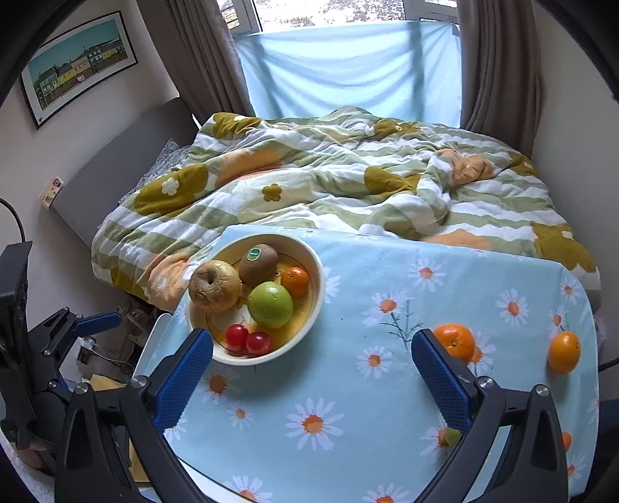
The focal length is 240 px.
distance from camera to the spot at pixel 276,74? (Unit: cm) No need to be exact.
112
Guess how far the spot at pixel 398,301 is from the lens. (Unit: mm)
289
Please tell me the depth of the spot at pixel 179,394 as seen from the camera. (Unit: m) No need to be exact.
0.07
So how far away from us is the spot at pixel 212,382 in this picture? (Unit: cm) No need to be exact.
27
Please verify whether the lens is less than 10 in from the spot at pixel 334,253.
no
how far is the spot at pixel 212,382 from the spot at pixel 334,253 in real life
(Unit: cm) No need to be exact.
25
